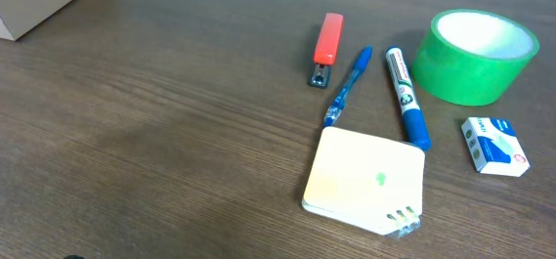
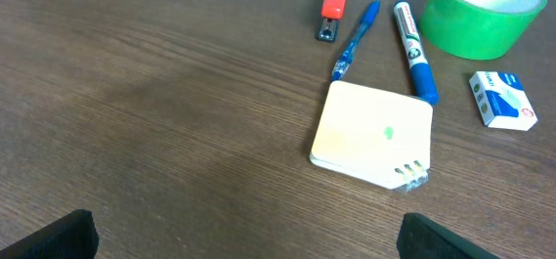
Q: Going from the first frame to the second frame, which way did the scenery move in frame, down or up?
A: Up
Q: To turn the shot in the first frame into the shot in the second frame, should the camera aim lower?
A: Yes
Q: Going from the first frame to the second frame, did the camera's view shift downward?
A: Yes
